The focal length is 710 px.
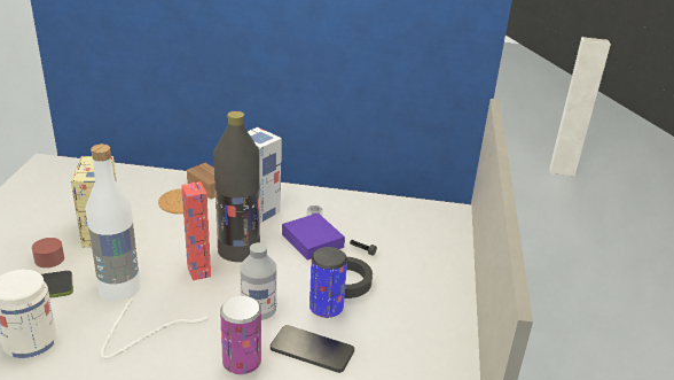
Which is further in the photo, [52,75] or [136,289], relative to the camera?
[52,75]

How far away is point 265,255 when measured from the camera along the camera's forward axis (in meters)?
1.262

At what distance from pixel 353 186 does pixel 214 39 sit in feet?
1.656

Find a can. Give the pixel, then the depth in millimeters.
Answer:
(328, 281), 1274 millimeters

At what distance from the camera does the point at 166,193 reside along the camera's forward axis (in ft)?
5.441

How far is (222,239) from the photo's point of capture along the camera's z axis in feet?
4.714

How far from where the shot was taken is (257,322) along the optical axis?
114.6 cm

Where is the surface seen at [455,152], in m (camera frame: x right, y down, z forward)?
(0.298, -0.095, 1.760)

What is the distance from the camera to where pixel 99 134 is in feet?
6.157

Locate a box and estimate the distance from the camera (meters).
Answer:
(312,234), 1.502 meters

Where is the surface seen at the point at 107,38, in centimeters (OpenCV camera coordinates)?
(-55.3, -36.4, 173.5)

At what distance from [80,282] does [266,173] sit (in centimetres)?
43.0

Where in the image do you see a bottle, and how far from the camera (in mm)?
(111,232), 1257 mm

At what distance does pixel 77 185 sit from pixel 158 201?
10.06 inches

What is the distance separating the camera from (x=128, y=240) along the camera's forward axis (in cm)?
128.9

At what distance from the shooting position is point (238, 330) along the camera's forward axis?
1.133m

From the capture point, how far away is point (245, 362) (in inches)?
46.16

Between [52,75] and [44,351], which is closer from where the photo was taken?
[44,351]

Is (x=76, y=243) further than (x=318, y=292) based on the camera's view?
Yes

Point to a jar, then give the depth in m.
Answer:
(23, 313), 1.148 m

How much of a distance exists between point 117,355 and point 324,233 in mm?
492
